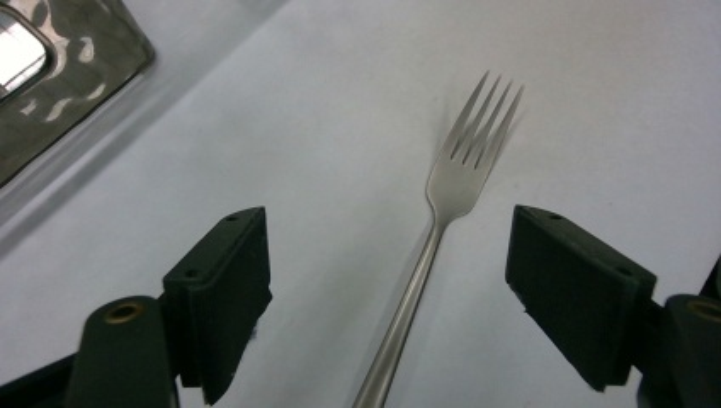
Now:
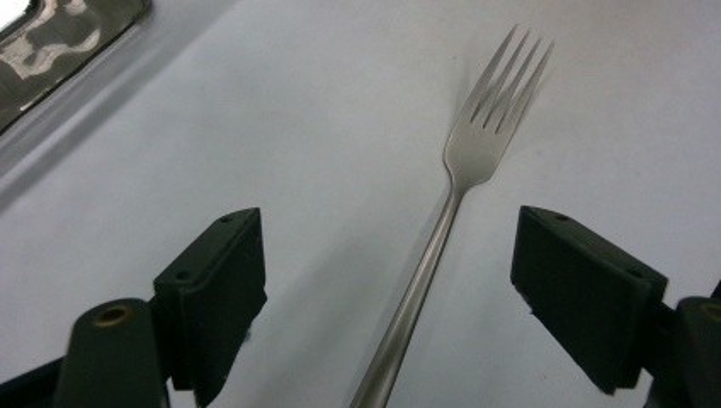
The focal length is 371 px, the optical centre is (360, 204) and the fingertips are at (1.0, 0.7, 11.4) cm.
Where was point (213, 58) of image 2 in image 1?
[210, 103]
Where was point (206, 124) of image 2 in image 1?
[204, 165]
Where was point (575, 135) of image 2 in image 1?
[549, 169]
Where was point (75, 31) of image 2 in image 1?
[85, 81]
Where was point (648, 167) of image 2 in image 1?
[620, 197]
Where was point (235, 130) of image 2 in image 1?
[231, 169]
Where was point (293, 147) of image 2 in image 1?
[285, 184]
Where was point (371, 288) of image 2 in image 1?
[360, 317]
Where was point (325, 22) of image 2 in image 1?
[314, 68]
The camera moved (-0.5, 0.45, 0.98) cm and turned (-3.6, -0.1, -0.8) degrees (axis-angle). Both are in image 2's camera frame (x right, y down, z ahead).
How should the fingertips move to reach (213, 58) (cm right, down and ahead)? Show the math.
In image 1: (210, 103)
Lens distortion: small
With the camera's turn undone = (210, 103) rotated by (3.6, 0.1, 0.8) degrees = (209, 75)
Disparity in y = 75 - 58 = 17 px
Pixels from centre = 75 - 204 = -129 px
Depth = (focal length * move down - pixels from centre * move ahead) / disparity = (371 * 0.45 - (-129) * 0.98) / 17 = (166.95 - (-126.42)) / 17 = 293.37 / 17 = 17.3 cm
Right of the camera = (x - centre x) * depth / focal length = (213 - 360) * 17.3 / 371 = -6.9 cm
Down from the camera = (y - centre y) * depth / focal length = (58 - 204) * 17.3 / 371 = -6.8 cm
From the fingertips = (right, down, depth) - fingertips = (-6.9, -6.8, 17.3) - (1.0, 0.7, 11.4) = (-7.9, -7.5, 5.9) cm
Between the fingers? no
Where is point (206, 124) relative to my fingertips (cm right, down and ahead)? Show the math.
In image 1: (204, 165)
Lens distortion: small
With the camera's turn undone = (204, 165) rotated by (3.6, 0.1, 0.8) degrees = (204, 139)
Disparity in y = 139 - 124 = 15 px
Pixels from centre = 139 - 204 = -65 px
Depth = (focal length * move down - pixels from centre * move ahead) / disparity = (371 * 0.45 - (-65) * 0.98) / 15 = (166.95 - (-63.7)) / 15 = 230.65 / 15 = 15.4 cm
Right of the camera = (x - centre x) * depth / focal length = (206 - 360) * 15.4 / 371 = -6.4 cm
Down from the camera = (y - centre y) * depth / focal length = (124 - 204) * 15.4 / 371 = -3.3 cm
From the fingertips = (right, down, depth) - fingertips = (-6.4, -3.3, 15.4) - (1.0, 0.7, 11.4) = (-7.4, -4.0, 4.0) cm
Between the fingers? no
